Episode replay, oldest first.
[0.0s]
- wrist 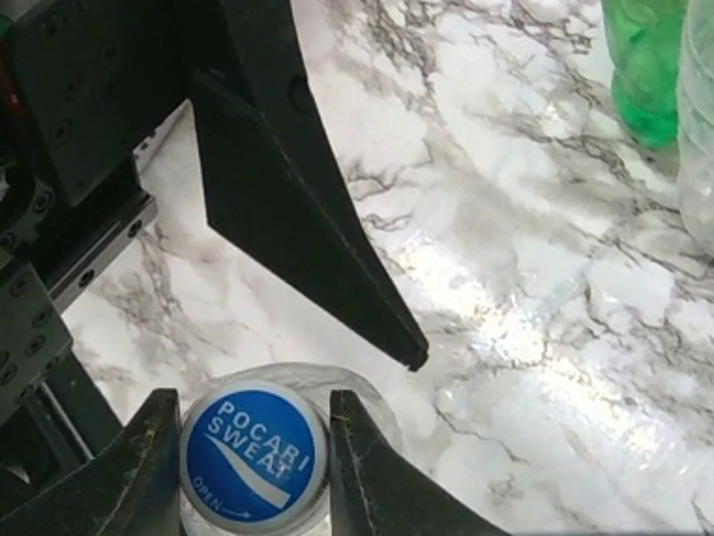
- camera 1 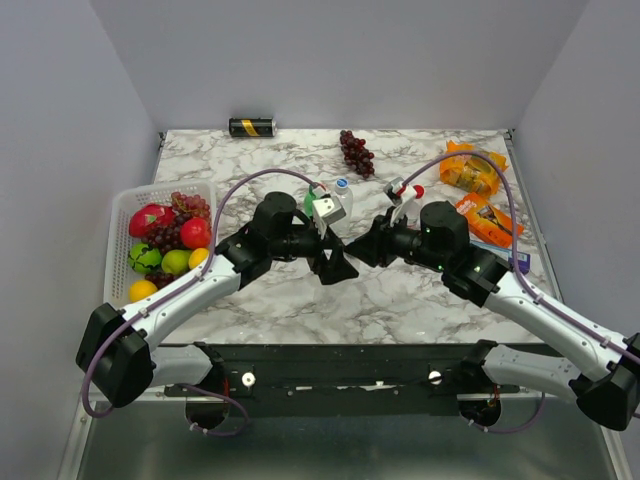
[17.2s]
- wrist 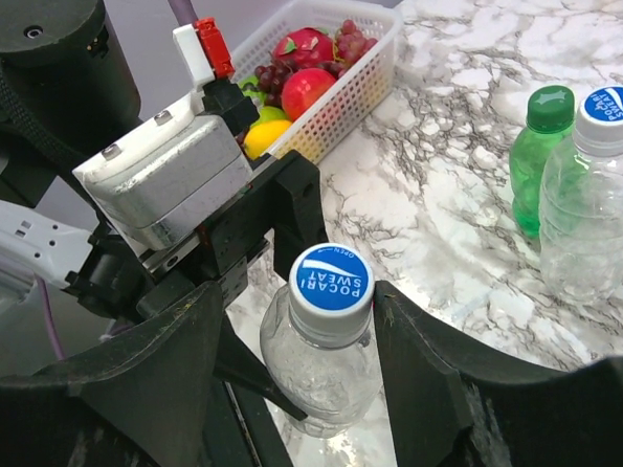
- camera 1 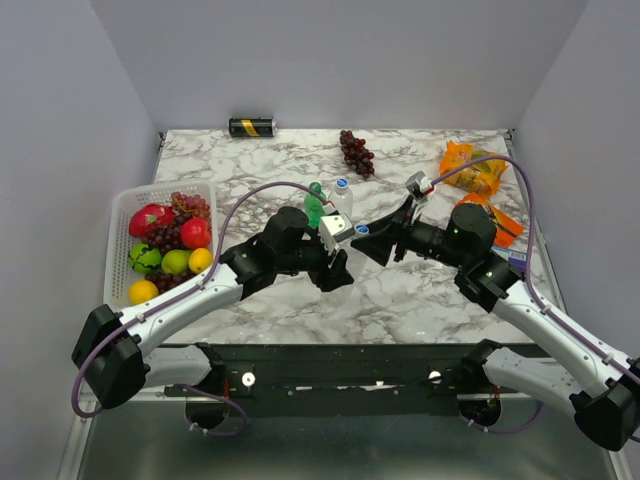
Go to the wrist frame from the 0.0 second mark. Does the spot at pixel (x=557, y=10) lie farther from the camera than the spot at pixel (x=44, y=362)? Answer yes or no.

yes

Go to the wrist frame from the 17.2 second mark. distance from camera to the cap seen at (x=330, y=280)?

13.8 cm

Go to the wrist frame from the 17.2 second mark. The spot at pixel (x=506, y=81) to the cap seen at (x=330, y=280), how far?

51.4 cm

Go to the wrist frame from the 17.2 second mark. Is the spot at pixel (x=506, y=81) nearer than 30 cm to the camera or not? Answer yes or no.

no

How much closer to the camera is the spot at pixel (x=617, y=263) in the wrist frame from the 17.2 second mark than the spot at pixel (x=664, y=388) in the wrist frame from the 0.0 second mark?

5.7 cm

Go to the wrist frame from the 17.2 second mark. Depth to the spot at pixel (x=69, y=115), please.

17.2 cm

